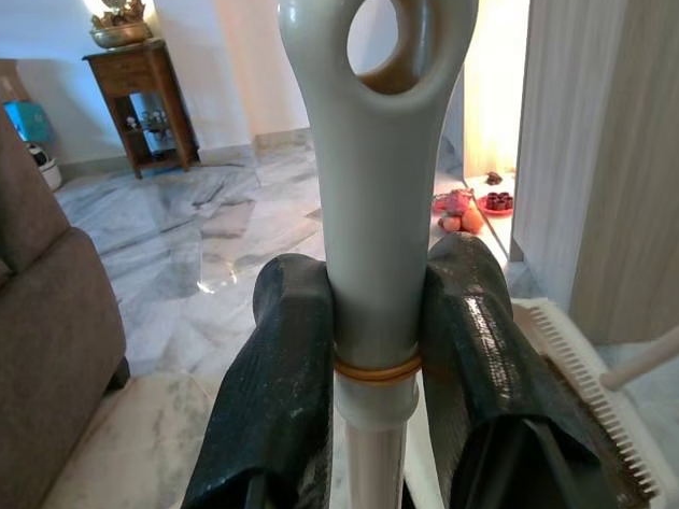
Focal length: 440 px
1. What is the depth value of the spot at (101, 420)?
It's 108.4cm away.
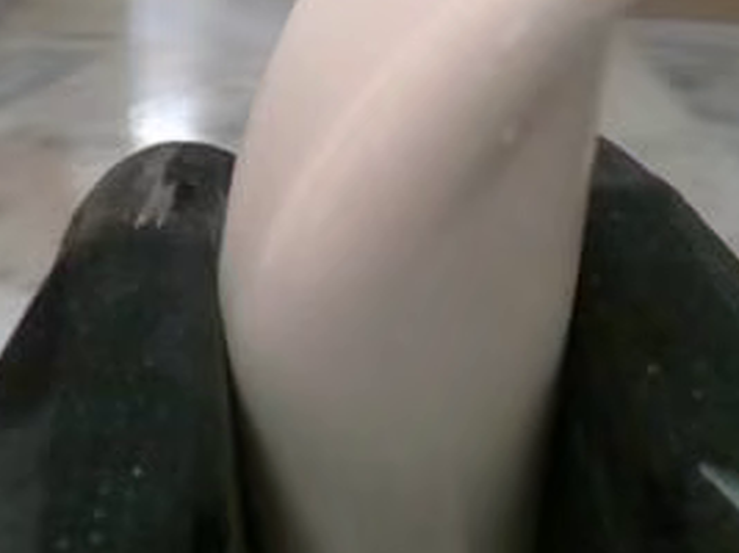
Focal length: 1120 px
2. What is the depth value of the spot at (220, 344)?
It's 6.7cm away.
